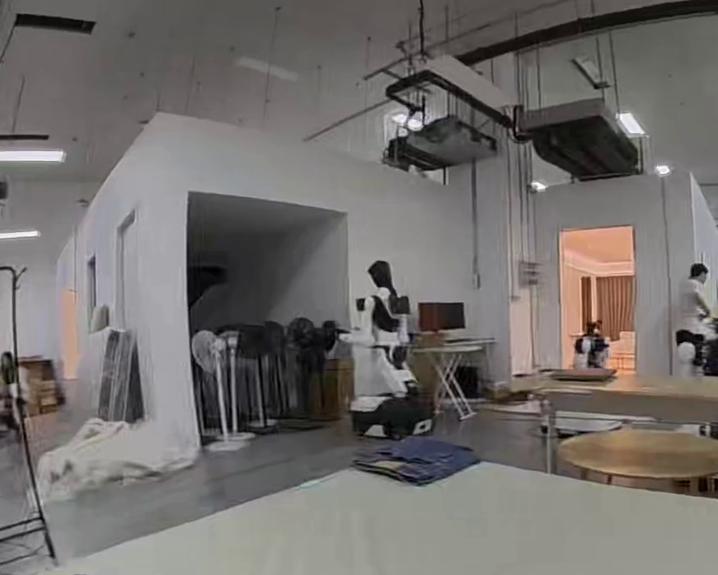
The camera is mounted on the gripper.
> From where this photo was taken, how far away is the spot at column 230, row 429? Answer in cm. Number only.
442.7
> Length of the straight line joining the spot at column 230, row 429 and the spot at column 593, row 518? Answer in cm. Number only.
419.3
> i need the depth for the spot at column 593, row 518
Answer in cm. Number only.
71.3
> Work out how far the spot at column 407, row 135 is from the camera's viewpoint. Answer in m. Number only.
6.017
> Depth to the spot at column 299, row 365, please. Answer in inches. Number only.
198.1
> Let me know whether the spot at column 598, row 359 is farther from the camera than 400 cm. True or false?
false
